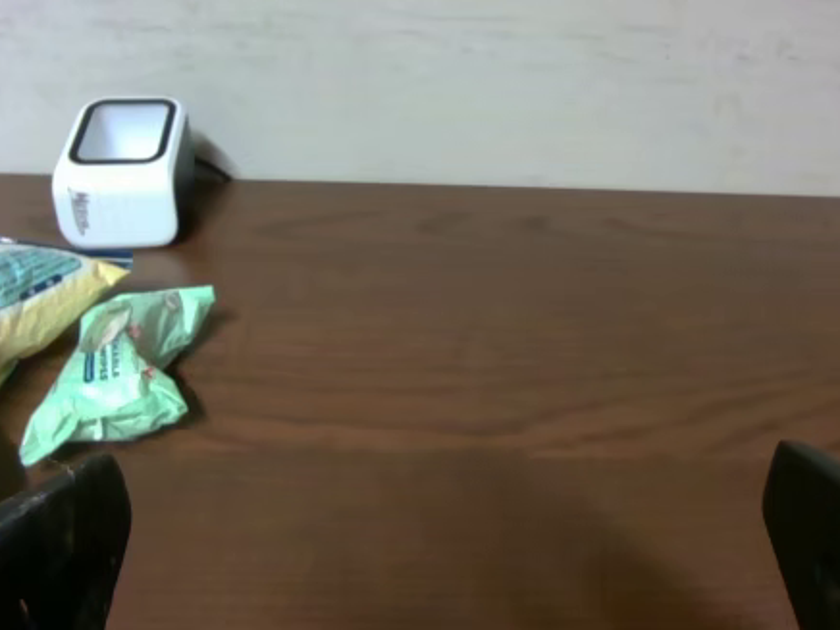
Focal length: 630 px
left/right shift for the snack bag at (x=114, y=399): 16 cm left
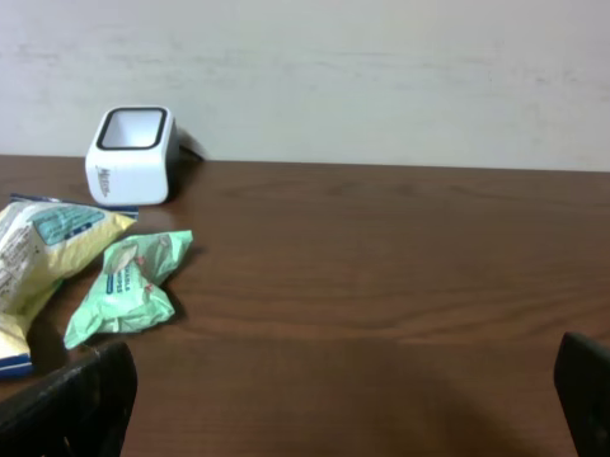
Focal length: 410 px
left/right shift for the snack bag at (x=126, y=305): 16 cm left
